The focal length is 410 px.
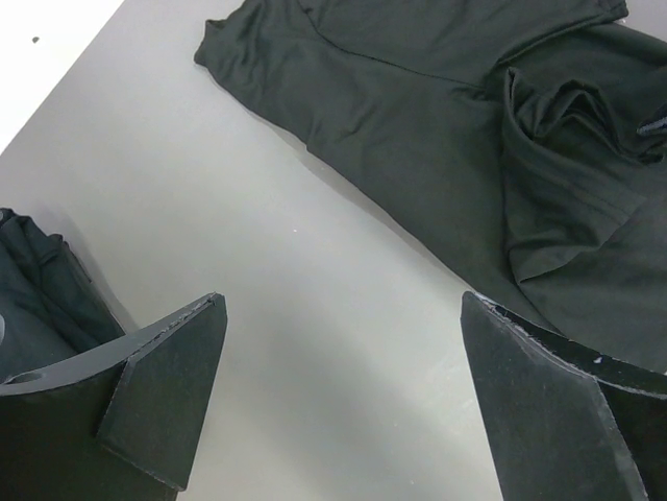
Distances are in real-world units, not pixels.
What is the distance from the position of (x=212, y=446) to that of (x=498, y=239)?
26.7 centimetres

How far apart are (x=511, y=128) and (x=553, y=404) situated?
0.212 m

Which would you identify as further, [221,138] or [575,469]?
[221,138]

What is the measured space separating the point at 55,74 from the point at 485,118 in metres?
0.382

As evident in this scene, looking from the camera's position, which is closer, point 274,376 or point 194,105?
point 274,376

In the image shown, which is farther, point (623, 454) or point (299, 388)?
point (299, 388)

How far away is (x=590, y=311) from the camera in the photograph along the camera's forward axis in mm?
247

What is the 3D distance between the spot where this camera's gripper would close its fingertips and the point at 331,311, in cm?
16.0

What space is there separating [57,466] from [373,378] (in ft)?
0.817

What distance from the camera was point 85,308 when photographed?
0.305 meters

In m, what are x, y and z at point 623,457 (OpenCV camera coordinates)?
(0.044, 0.032, 0.062)

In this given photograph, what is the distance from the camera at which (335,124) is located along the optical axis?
0.974 ft

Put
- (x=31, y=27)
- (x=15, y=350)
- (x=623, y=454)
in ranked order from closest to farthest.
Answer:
(x=623, y=454)
(x=15, y=350)
(x=31, y=27)

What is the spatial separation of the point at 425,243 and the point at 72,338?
9.88 inches

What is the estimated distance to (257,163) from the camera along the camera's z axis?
0.329 metres

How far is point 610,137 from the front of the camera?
0.256m

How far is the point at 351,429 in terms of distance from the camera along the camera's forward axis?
0.297m

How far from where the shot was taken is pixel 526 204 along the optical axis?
26.8cm

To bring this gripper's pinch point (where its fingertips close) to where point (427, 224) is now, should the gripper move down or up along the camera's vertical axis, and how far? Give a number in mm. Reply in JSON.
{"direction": "up", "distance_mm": 37}

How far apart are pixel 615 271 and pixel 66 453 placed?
0.283 meters

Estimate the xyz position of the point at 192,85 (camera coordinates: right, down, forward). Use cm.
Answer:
(-12.6, -14.2, 34.7)

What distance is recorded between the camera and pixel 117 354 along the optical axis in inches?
3.53

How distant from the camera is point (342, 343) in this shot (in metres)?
0.304

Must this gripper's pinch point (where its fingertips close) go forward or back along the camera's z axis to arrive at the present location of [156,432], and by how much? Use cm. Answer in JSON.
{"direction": "back", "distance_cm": 5.3}

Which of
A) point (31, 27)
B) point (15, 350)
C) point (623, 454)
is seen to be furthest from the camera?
point (31, 27)

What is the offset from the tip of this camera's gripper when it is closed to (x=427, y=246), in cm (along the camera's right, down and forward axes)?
(6.1, -2.2, 13.6)

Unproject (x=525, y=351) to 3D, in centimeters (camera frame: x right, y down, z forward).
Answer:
(4.4, 2.4, 9.5)
